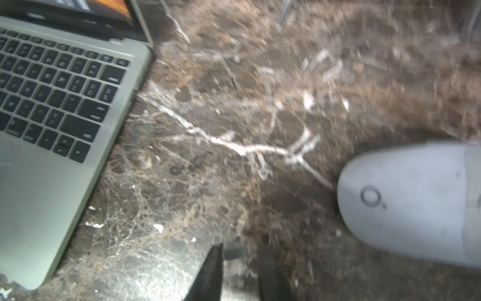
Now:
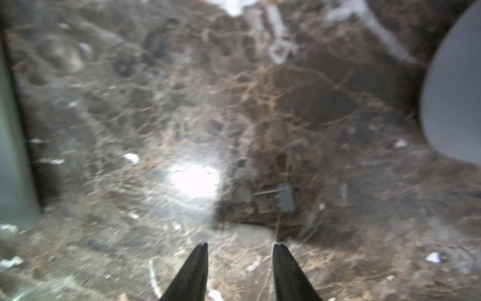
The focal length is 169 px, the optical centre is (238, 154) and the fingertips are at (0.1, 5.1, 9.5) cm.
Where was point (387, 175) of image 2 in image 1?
[336, 257]
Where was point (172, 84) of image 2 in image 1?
[201, 182]
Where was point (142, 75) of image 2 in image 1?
[185, 175]
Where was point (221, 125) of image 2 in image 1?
[227, 209]
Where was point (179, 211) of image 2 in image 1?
[180, 281]
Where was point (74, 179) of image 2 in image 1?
[103, 242]
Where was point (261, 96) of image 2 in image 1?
[253, 195]
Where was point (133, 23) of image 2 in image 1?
[189, 151]
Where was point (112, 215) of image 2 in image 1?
[118, 282]
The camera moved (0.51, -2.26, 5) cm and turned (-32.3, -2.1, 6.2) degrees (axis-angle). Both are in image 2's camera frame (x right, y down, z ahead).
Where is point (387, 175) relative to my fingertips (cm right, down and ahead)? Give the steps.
In image 1: (336, 257)
Lens distortion: small
Corrected for the turn = (336, 257) rotated by (32.3, 2.1, -6.2) degrees = (335, 143)
Parallax in x = 335 − 387 = -52 px
Pixels from centre = 335 − 238 = 97 px
Depth = (focal length × move right − pixels from centre × move ahead) ÷ parallax = (169 × 0.51 − 97 × 5) ÷ (-52) = (86.19 − 485) ÷ (-52) = -398.81 ÷ (-52) = 7.7 cm
Right of the camera = (x − centre x) × depth ÷ focal length = (387 − 238) × 7.7 ÷ 169 = 6.8 cm
Down from the camera = (y − centre y) × depth ÷ focal length = (175 − 154) × 7.7 ÷ 169 = 1.0 cm
Offset = (right, down, depth) − fingertips = (6.8, 1.0, 7.7) − (0.1, 5.1, 9.5) = (6.7, -4.1, -1.8) cm
Is that point where the fingertips would close? no
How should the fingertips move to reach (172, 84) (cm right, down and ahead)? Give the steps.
In image 1: (201, 182)
Lens distortion: small
Corrected for the turn = (201, 182) rotated by (32.3, 2.1, -6.2) degrees = (203, 87)
Parallax in x = 203 − 172 = 31 px
Pixels from centre = 203 − 238 = -35 px
Depth = (focal length × move right − pixels from centre × move ahead) ÷ parallax = (169 × 0.51 − (-35) × 5) ÷ 31 = (86.19 − (-175)) ÷ 31 = 261.19 ÷ 31 = 8.4 cm
Right of the camera ≈ -3.3 cm
Down from the camera ≈ -3.3 cm
Offset = (right, down, depth) − fingertips = (-3.3, -3.3, 8.4) − (0.1, 5.1, 9.5) = (-3.4, -8.4, -1.1) cm
Is that point where the fingertips would close? no
